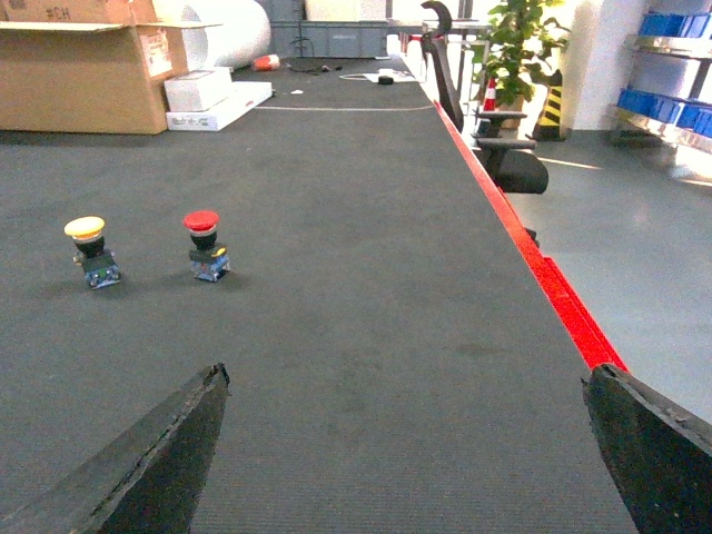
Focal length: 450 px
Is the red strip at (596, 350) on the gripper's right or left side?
right
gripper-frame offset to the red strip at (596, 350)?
right by 220 mm, down by 217 mm and forward by 274 mm
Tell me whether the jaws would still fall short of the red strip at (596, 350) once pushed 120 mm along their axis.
yes
